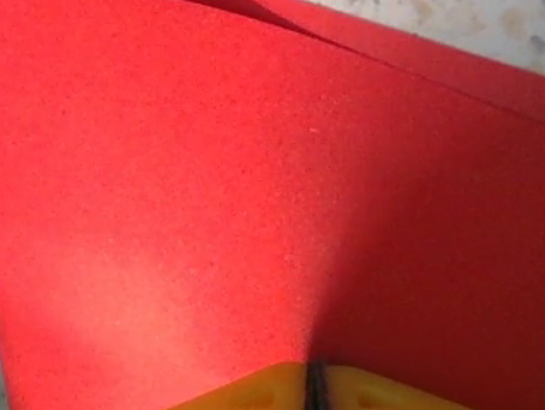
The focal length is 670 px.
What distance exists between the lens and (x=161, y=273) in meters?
0.10

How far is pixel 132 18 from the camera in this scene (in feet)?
0.27

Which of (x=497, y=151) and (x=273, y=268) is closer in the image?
(x=497, y=151)

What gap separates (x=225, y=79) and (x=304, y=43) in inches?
0.48

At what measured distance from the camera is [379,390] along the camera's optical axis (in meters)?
0.08

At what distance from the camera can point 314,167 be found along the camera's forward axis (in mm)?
78

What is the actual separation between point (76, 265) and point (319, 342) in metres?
0.05

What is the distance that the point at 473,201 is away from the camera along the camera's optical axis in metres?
0.07

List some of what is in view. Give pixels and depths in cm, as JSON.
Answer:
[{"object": "paper", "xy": [323, 227], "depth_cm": 8.0}]

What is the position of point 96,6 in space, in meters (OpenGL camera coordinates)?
(-0.023, 0.026, -0.086)

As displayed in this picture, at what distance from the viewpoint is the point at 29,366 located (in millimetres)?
136

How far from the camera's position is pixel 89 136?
0.10 m

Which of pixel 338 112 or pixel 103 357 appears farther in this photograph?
pixel 103 357

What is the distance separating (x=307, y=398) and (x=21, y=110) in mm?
60

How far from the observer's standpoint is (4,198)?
11.7 centimetres

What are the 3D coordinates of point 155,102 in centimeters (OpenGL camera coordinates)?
(-1.5, 1.3, -8.7)

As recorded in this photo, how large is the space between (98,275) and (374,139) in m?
0.06

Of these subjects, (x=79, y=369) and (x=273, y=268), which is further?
(x=79, y=369)
